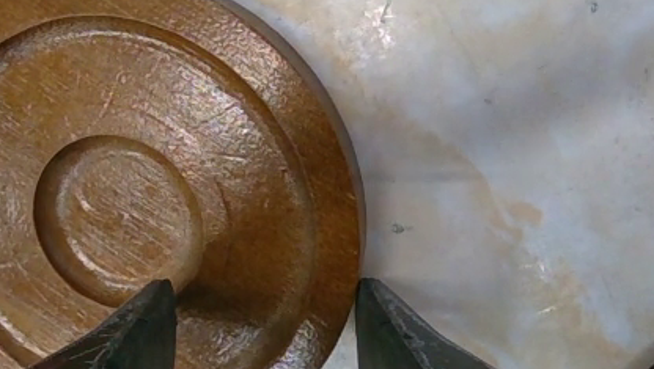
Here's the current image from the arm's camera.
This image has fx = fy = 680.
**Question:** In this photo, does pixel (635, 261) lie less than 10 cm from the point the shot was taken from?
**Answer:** no

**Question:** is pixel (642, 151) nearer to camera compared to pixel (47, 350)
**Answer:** yes

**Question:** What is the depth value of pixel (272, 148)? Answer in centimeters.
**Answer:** approximately 13.7 cm

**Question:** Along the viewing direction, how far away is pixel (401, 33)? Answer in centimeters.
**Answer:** approximately 13.5 cm

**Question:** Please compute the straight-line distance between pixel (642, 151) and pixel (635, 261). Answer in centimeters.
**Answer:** approximately 2.3 cm

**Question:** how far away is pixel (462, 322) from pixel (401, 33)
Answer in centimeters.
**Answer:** approximately 6.3 cm

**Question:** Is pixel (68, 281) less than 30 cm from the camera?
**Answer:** yes

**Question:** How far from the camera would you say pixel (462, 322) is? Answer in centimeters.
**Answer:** approximately 14.9 cm

